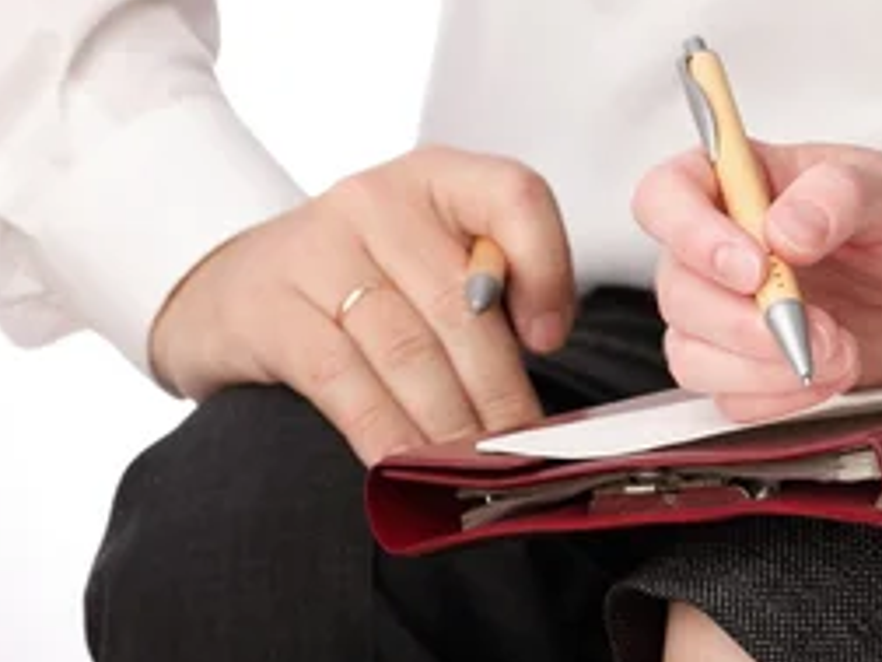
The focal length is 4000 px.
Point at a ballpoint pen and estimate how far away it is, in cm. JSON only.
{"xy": [743, 197], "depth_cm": 138.5}
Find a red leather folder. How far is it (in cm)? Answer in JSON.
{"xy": [838, 464], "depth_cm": 121.0}
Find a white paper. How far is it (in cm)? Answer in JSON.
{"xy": [708, 418], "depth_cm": 130.2}
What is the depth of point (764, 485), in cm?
124.0
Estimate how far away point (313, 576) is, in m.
1.46
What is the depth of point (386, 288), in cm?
153.6
